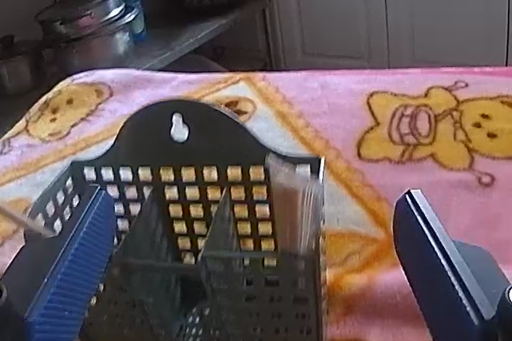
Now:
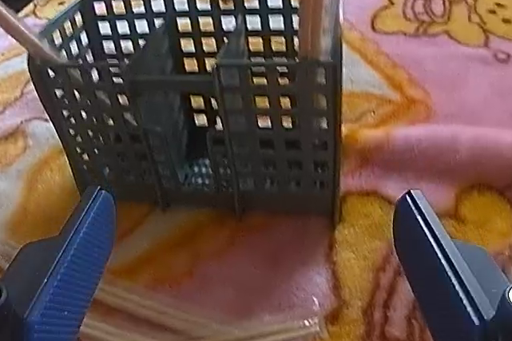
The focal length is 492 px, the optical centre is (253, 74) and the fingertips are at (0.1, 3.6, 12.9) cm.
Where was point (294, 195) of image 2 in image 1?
out of view
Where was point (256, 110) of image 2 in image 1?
[241, 267]
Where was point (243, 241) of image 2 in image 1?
out of view
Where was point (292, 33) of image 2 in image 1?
[273, 201]
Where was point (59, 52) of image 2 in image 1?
[52, 224]
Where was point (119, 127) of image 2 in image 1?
[113, 293]
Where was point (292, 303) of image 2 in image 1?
out of view
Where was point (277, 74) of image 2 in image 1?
[262, 241]
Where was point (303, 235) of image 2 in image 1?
out of view
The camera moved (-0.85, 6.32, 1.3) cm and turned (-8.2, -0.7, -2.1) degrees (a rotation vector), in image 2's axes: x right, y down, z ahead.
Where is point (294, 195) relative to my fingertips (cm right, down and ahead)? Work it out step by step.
In image 1: out of view, so can't triangulate
Depth by eye ~ 28.3 cm
Right of the camera = (x - centre x) * depth / focal length = (294 - 253) * 28.3 / 492 = 2.4 cm
Down from the camera = (y - centre y) * depth / focal length = (195 - 74) * 28.3 / 492 = 7.0 cm
From the fingertips = (right, down, depth) - fingertips = (2.4, 7.0, 28.3) - (0.1, 3.6, 12.9) = (2.3, 3.4, 15.4) cm
Between the fingers? no
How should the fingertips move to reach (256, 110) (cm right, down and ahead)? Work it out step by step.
In image 1: (241, 267)
Lens distortion: too large to triangulate
Depth by eye ~ 25.3 cm
Right of the camera = (x - centre x) * depth / focal length = (256 - 253) * 25.3 / 492 = 0.2 cm
Down from the camera = (y - centre y) * depth / focal length = (110 - 74) * 25.3 / 492 = 1.9 cm
From the fingertips = (right, down, depth) - fingertips = (0.2, 1.9, 25.3) - (0.1, 3.6, 12.9) = (0.1, -1.7, 12.4) cm
Between the fingers? no
